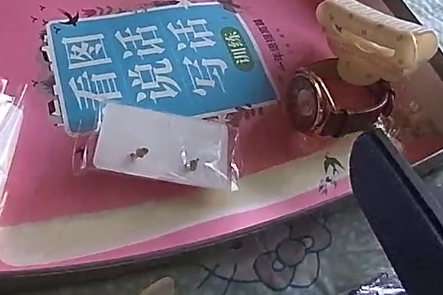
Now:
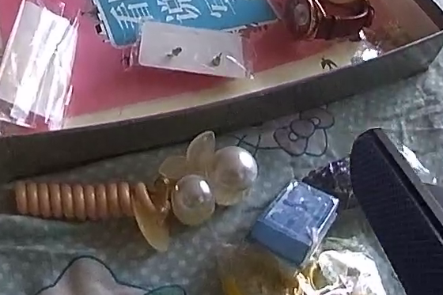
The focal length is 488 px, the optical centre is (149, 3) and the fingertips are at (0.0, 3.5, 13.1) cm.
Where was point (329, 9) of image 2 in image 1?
[341, 97]
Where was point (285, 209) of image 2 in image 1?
out of view
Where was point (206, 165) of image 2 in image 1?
out of view
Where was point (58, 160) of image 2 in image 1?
out of view
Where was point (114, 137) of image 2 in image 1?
[47, 276]
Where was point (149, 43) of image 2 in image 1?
[110, 136]
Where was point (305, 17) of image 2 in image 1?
[311, 106]
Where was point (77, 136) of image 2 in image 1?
out of view
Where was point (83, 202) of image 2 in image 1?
out of view
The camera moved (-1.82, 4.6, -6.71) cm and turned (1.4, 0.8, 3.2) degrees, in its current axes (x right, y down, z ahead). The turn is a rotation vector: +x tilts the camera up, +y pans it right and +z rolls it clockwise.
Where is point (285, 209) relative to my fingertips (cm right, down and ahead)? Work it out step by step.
In image 1: out of view, so can't triangulate
Estimated depth ≈ 20.5 cm
Right of the camera ≈ 6.3 cm
Down from the camera ≈ 9.5 cm
Offset = (right, down, depth) - fingertips = (6.3, 9.5, 20.5) - (0.0, 3.5, 13.1) = (6.3, 6.0, 7.4) cm
If I closed now, would that point be between the fingertips? no
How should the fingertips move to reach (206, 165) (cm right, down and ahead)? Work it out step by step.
In image 1: out of view, so can't triangulate
Estimated depth ≈ 21.6 cm
Right of the camera ≈ 2.7 cm
Down from the camera ≈ 7.5 cm
Offset = (right, down, depth) - fingertips = (2.7, 7.5, 21.6) - (0.0, 3.5, 13.1) = (2.7, 4.0, 8.5) cm
If I closed now, would that point be between the fingertips? no
